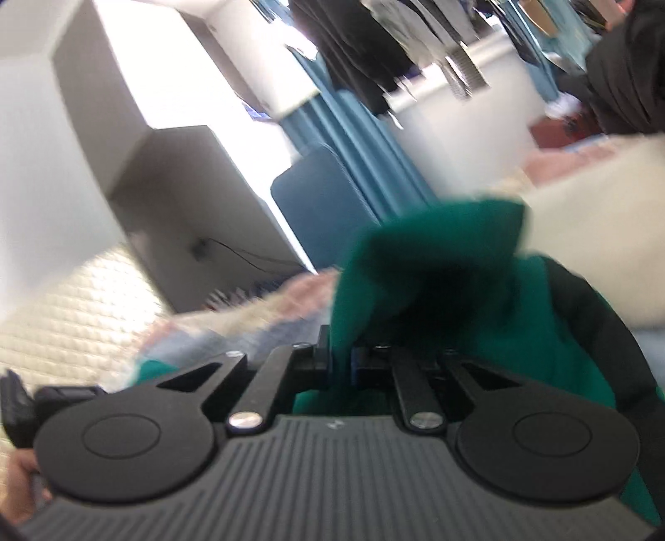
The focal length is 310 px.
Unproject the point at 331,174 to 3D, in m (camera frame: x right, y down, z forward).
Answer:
(-0.028, -0.364, 1.268)

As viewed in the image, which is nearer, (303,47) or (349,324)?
(349,324)

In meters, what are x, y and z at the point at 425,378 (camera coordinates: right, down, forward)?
(0.023, 0.030, 0.074)

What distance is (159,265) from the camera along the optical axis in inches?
47.39

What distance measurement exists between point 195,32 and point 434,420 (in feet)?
7.538

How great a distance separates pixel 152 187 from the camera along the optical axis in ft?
4.272

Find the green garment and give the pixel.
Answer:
(436, 266)

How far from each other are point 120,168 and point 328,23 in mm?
1001

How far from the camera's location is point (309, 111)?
190.5 centimetres

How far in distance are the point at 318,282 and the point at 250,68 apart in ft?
5.925

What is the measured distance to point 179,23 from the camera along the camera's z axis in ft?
4.271

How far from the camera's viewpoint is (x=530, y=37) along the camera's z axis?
91.2 cm

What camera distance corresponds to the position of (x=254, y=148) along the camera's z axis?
1.522 meters

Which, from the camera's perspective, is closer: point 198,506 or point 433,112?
point 198,506

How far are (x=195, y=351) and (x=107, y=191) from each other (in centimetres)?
91.3

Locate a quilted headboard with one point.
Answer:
(54, 316)

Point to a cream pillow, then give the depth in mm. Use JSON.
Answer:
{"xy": [589, 249], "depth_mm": 200}

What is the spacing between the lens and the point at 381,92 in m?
1.080

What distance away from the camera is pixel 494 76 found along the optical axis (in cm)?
160.1

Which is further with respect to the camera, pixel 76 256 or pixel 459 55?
pixel 459 55
